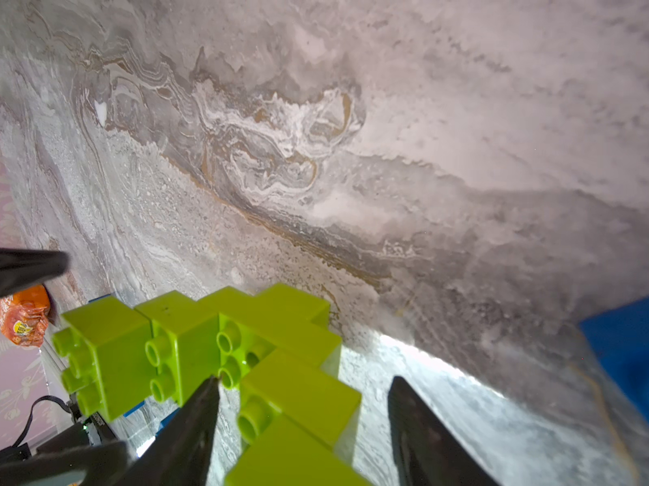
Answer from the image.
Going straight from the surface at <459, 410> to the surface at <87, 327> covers 14 centimeters.
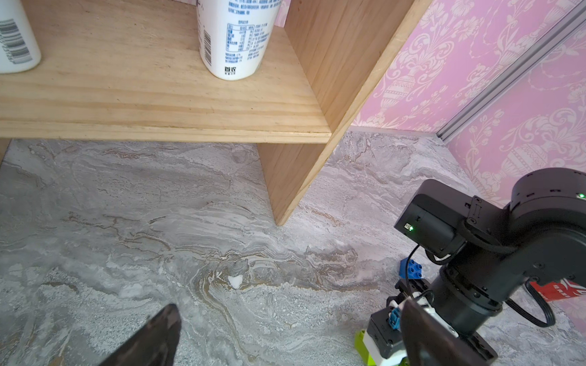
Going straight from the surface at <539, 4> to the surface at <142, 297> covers 92 centimeters.
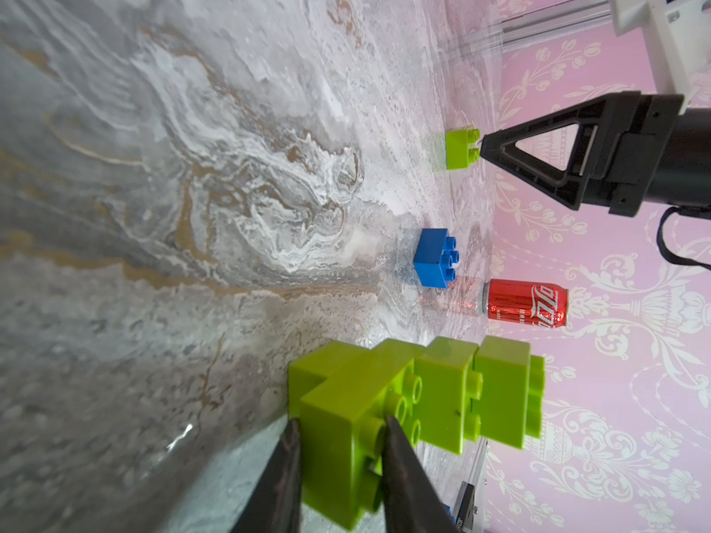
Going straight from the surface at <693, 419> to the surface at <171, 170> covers 80 centimeters.
